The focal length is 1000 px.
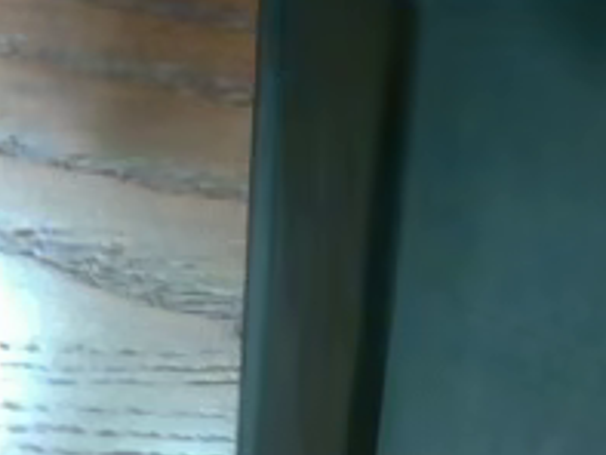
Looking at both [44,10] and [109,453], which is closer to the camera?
[44,10]

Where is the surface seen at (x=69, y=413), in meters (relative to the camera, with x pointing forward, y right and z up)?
(0.158, -0.038, -0.030)

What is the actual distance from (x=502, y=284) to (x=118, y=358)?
0.198 ft

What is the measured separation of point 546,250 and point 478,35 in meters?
0.034

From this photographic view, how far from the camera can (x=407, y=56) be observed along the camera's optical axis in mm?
140

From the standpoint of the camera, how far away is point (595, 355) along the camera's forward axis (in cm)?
15.6

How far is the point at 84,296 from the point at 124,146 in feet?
0.081

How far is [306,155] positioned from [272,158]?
0.038 ft

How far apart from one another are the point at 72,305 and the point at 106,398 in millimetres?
17

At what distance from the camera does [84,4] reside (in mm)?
138

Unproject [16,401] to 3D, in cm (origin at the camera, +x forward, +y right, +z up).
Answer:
(15.6, -4.6, -2.8)

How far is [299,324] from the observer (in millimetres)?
135

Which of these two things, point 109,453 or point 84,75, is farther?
point 109,453

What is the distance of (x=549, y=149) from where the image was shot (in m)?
0.145

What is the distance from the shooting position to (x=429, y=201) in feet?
0.482

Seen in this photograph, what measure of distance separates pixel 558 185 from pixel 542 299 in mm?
18

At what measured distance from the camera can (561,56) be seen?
141mm

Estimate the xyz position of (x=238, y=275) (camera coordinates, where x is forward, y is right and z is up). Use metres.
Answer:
(0.152, -0.010, -0.007)

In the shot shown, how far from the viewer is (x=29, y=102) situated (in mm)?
141

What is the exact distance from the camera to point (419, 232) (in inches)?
5.83
